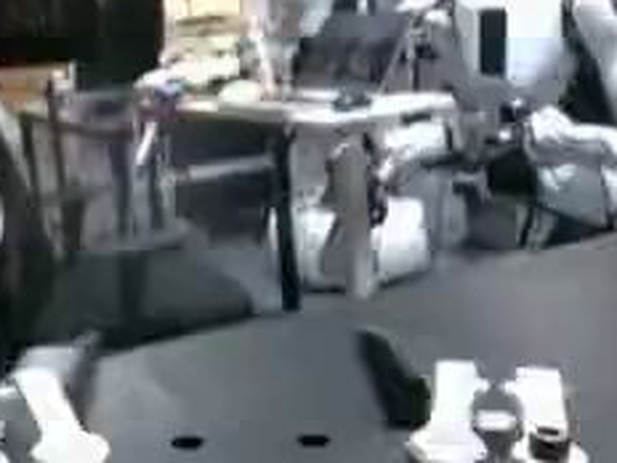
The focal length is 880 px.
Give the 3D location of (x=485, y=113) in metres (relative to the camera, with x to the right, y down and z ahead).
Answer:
(0.437, -0.300, 2.263)

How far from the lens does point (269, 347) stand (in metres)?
0.65

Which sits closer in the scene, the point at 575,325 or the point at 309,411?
the point at 309,411

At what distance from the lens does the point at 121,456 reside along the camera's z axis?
506 millimetres

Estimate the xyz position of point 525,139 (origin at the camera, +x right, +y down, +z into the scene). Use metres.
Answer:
(0.425, -0.186, 1.810)

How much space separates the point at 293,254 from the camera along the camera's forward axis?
2913 mm

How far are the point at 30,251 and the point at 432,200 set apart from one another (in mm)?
2432

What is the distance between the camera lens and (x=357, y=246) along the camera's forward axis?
202.5cm

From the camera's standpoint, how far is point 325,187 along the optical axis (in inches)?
137.77

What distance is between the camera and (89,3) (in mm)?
2308

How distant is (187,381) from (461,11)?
193.9 cm

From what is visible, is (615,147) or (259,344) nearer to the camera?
(259,344)

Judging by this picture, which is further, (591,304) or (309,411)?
(591,304)

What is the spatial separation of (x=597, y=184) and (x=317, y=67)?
752 millimetres

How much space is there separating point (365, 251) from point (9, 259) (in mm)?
792

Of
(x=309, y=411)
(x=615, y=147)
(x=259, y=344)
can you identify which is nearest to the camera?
(x=309, y=411)

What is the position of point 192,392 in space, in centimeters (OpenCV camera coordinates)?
(-7.7, 10.4, 57.9)

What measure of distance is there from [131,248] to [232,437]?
1085 mm

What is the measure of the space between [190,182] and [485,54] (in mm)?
2720

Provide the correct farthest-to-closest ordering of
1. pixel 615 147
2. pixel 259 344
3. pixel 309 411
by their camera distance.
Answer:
pixel 615 147 > pixel 259 344 > pixel 309 411

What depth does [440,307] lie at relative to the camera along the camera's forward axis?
0.69 meters

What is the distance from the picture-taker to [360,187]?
2.00 m

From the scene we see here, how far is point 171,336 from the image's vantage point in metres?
1.68
